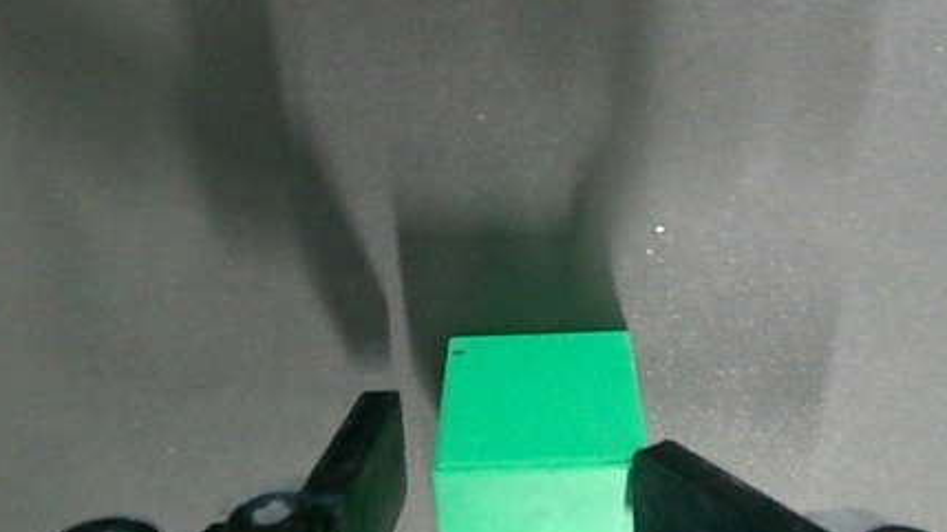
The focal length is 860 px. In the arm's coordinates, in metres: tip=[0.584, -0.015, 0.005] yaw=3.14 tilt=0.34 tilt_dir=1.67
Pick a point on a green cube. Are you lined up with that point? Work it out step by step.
Green cube: at (539, 416)
Going straight down, the gripper lands at: (529, 474)
Offset right in the picture ≈ 0.003 m
Offset up in the picture ≈ 0.028 m
Picture right, in the arm's axes = (cos(yaw), sin(yaw)) = (cos(3.14), sin(3.14)) = (-1.000, 0.002)
Picture up, in the arm's axes = (-sin(yaw), cos(yaw)) = (-0.002, -1.000)
Move = offset right · picture right + offset up · picture up = 0.003 · (-1.000, 0.002) + 0.028 · (-0.002, -1.000) = (-0.003, -0.028) m
Goal = tip + move = (0.584, -0.015) + (-0.003, -0.028) = (0.581, -0.043) m
Length of the move = √((-0.003)² + (-0.028)²) = 0.028 m
Lined up (within 0.02 m)? 0.028 ≥ 0.02, so no
